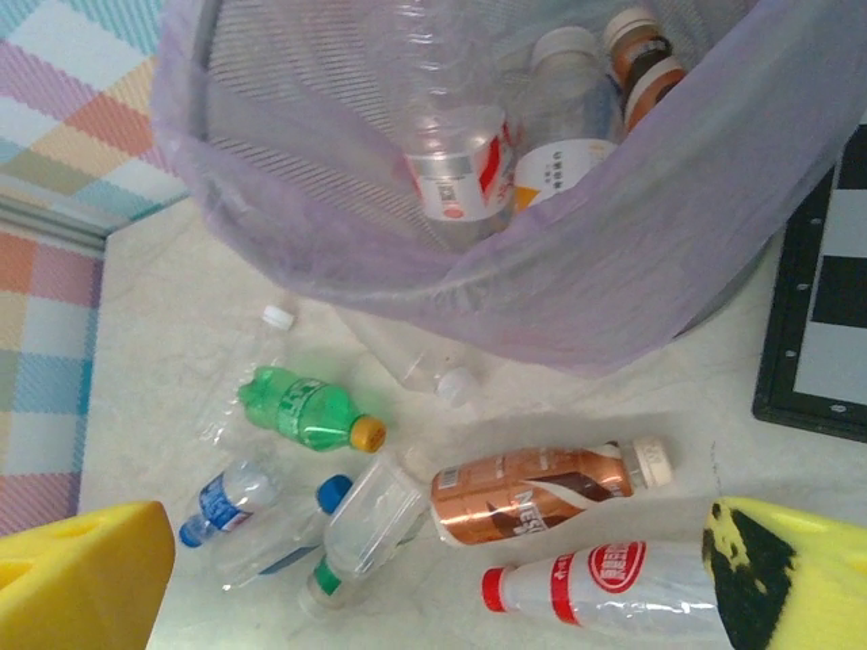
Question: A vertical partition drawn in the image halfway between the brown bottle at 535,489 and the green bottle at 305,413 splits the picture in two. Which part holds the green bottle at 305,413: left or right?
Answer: left

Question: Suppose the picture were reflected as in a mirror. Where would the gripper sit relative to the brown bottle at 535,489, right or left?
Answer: right

